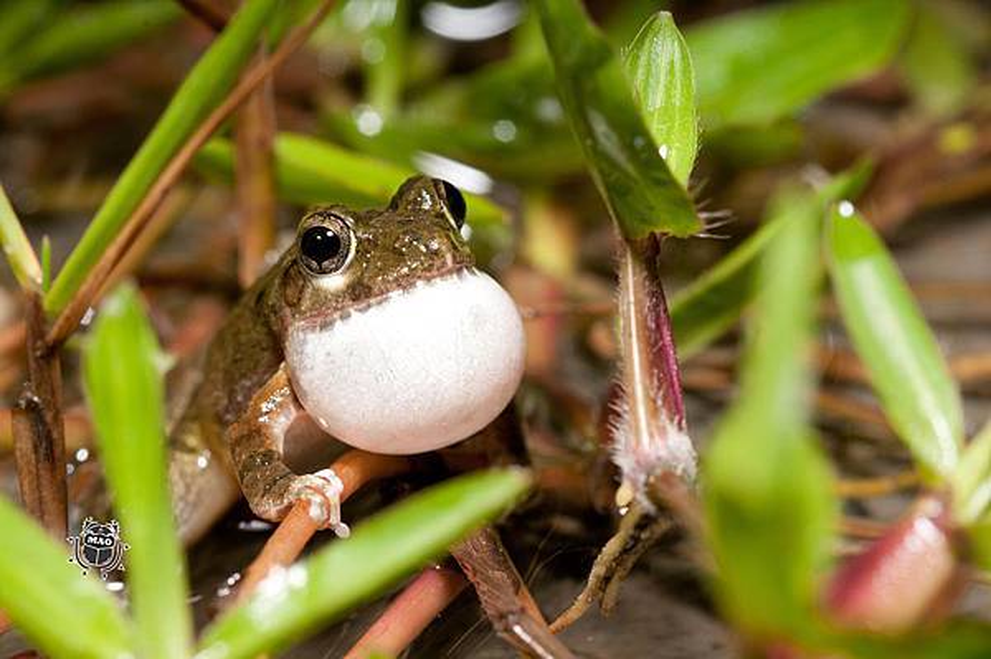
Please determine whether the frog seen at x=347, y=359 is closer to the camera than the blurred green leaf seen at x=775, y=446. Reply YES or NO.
NO
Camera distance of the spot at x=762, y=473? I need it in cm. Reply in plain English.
I'd estimate 10.4 centimetres.
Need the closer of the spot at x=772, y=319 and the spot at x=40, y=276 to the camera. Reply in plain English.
Going with the spot at x=772, y=319.
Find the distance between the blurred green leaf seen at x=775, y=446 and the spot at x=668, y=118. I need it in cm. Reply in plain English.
About 4.4 centimetres.
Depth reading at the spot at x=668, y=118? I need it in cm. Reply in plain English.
About 14.1 centimetres.
